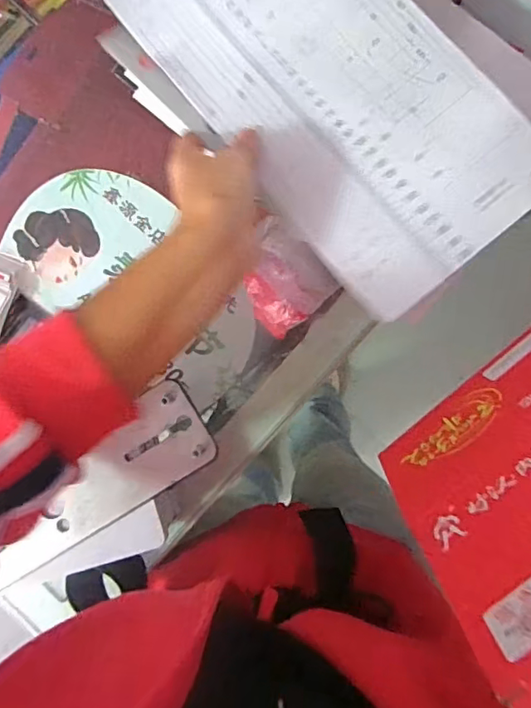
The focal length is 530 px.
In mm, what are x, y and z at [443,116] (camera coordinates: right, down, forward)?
(118, -158, 339)

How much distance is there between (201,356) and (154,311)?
14.2cm

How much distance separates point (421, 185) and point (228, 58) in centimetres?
16.1

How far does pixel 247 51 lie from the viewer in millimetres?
352

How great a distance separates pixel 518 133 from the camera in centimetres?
33.4

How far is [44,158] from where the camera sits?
52.2 cm

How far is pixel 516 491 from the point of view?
9.67 inches

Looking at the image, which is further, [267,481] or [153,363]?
[267,481]

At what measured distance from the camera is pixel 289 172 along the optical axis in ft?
1.13

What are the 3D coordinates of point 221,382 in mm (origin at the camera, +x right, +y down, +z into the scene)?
(-35, 20, 418)

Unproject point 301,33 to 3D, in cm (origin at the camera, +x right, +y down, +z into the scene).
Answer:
(2.5, -22.3, 34.8)

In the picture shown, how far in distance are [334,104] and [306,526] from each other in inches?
11.97

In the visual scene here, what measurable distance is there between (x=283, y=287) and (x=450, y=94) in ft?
0.81

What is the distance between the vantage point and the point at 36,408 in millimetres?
251

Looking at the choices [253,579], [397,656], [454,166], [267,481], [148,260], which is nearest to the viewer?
[397,656]

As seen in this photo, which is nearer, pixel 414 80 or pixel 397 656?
pixel 397 656

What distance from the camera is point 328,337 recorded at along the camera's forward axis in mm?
415

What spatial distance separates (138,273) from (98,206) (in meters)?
0.17

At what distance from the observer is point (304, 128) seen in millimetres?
346

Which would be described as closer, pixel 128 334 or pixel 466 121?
pixel 128 334

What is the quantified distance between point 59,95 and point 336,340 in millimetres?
382

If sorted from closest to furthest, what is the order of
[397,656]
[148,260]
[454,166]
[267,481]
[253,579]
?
[397,656], [148,260], [454,166], [253,579], [267,481]

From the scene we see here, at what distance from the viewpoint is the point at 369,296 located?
0.34 metres
